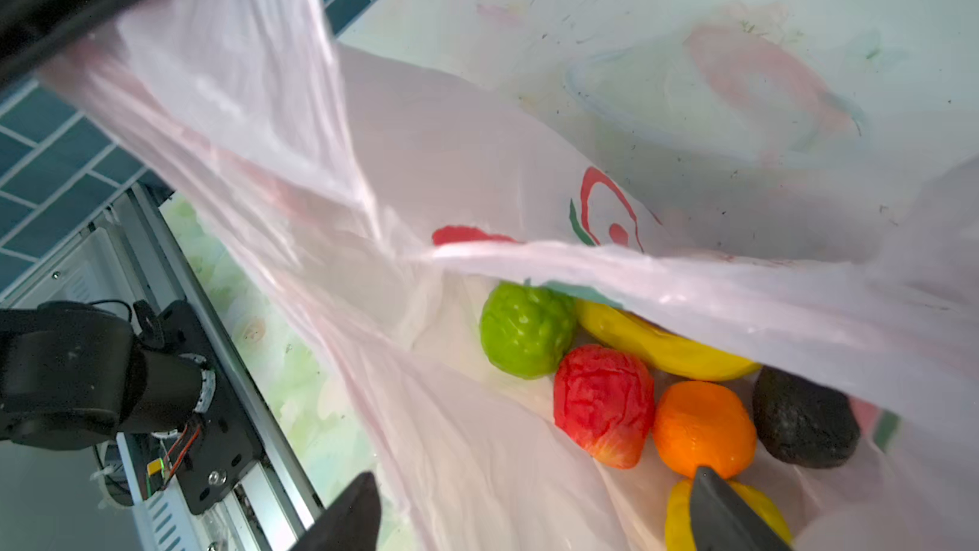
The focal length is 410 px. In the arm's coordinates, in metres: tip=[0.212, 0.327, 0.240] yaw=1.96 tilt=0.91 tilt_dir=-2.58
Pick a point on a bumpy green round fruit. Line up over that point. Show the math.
Bumpy green round fruit: pixel (528, 315)
Spot straight below the gripper: (592, 464)
Offset right in the picture ≈ -0.033 m
Offset up in the picture ≈ 0.086 m
Picture right, in the arm's axes = (cos(yaw), sin(yaw)) = (cos(1.96), sin(1.96)) = (-0.379, 0.925)
Picture up, in the arm's axes = (-sin(yaw), cos(yaw)) = (-0.925, -0.379)
Move = offset right × picture right + offset up × picture up = -0.033 × (-0.379, 0.925) + 0.086 × (-0.925, -0.379) = (-0.067, -0.063) m
New position = tip + move = (0.212, 0.327) + (-0.067, -0.063) = (0.145, 0.264) m
Length of the move = √((-0.067)² + (-0.063)²) = 0.092 m
Lined up to begin with (within 0.02 m)? 0.092 ≥ 0.02, so no
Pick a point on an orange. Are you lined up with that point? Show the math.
Orange: pixel (704, 428)
Spot straight below the gripper: (592, 464)
Offset right in the picture ≈ 0.072 m
Offset up in the picture ≈ 0.020 m
Picture right, in the arm's axes = (cos(yaw), sin(yaw)) = (cos(1.96), sin(1.96)) = (-0.379, 0.925)
Picture up, in the arm's axes = (-sin(yaw), cos(yaw)) = (-0.925, -0.379)
Move = offset right × picture right + offset up × picture up = 0.072 × (-0.379, 0.925) + 0.020 × (-0.925, -0.379) = (-0.046, 0.059) m
New position = tip + move = (0.212, 0.327) + (-0.046, 0.059) = (0.166, 0.386) m
Length of the move = √((-0.046)² + 0.059²) = 0.075 m
Lined up (within 0.02 m)? 0.075 ≥ 0.02, so no
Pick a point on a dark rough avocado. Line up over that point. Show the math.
Dark rough avocado: pixel (804, 420)
Spot straight below the gripper: (592, 464)
Offset right in the picture ≈ 0.128 m
Offset up in the picture ≈ 0.024 m
Picture right, in the arm's axes = (cos(yaw), sin(yaw)) = (cos(1.96), sin(1.96)) = (-0.379, 0.925)
Picture up, in the arm's axes = (-sin(yaw), cos(yaw)) = (-0.925, -0.379)
Move = offset right × picture right + offset up × picture up = 0.128 × (-0.379, 0.925) + 0.024 × (-0.925, -0.379) = (-0.071, 0.109) m
New position = tip + move = (0.212, 0.327) + (-0.071, 0.109) = (0.141, 0.436) m
Length of the move = √((-0.071)² + 0.109²) = 0.130 m
Lined up to begin with (within 0.02 m)? 0.130 ≥ 0.02, so no
